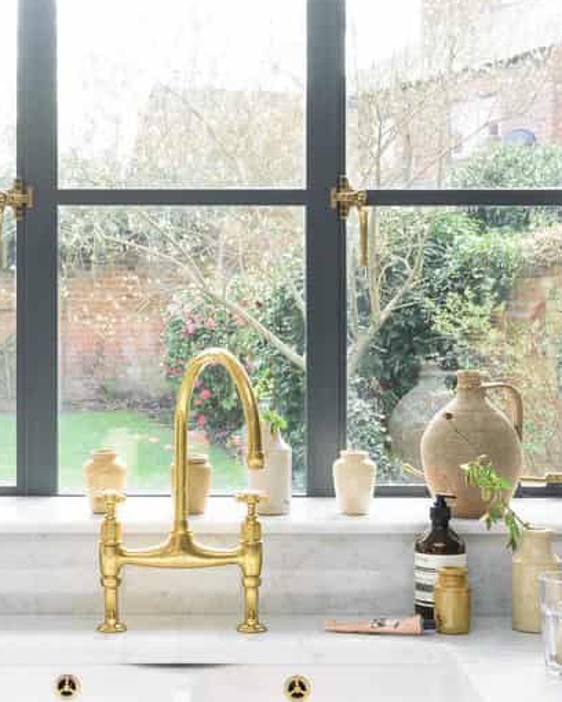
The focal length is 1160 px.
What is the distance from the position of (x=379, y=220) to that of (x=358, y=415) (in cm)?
40

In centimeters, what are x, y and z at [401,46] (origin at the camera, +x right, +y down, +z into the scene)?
(24, -62, 246)

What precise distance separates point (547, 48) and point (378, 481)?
96 cm

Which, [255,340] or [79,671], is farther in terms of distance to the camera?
[255,340]

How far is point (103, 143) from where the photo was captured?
2.40 meters

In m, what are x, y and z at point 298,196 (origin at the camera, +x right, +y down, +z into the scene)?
(0.03, -0.31, 2.42)

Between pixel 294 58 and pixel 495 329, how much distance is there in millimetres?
694

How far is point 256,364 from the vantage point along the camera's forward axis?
2404mm

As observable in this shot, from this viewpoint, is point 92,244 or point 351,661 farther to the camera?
point 92,244

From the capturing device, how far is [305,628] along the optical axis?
204 cm

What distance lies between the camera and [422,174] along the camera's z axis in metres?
2.45

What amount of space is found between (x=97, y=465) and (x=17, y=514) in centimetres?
18

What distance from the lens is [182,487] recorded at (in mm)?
2030

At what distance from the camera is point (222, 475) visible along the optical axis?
7.79ft

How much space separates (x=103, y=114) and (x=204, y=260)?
0.36m

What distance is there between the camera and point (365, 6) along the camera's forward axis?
8.10 ft

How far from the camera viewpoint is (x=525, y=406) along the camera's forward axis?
8.03 ft

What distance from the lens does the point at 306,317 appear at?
2.42 meters

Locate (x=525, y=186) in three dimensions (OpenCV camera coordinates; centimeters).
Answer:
(50, -34, 247)

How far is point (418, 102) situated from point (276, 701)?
1252 millimetres
